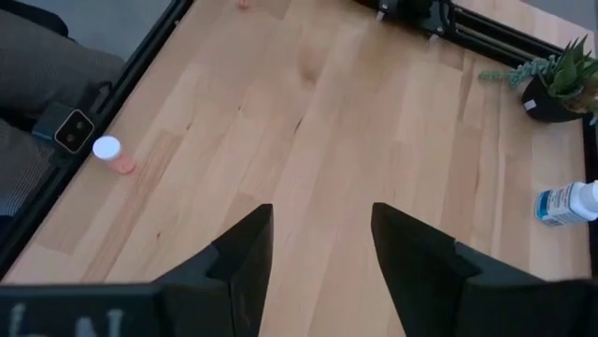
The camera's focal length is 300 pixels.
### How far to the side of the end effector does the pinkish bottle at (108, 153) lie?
Should be 21.8 cm to the left.

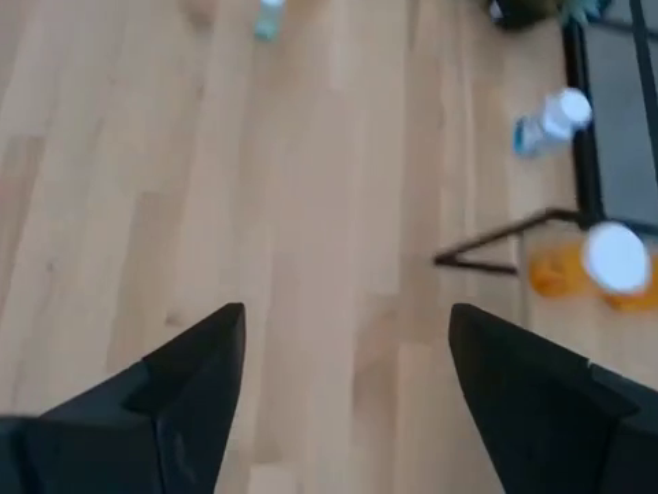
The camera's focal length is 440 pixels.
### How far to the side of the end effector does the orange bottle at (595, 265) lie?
Should be 17.8 cm to the right.

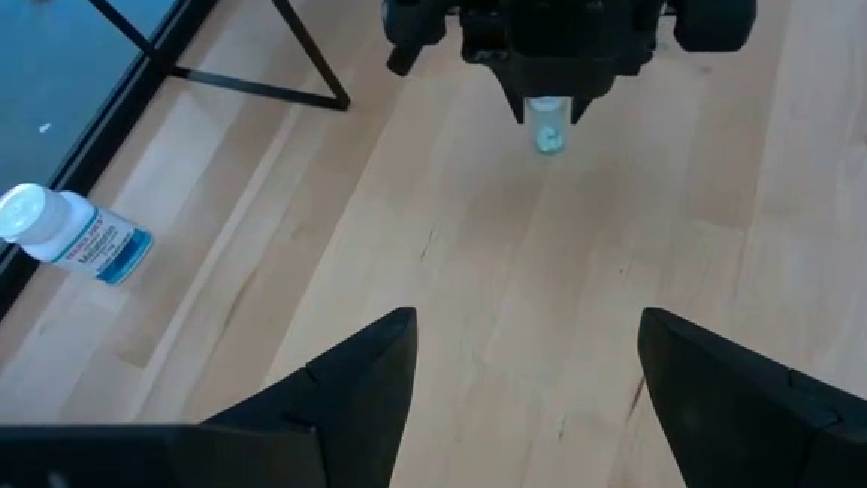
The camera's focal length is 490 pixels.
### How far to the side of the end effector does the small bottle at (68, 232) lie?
Should be 29.8 cm to the left.

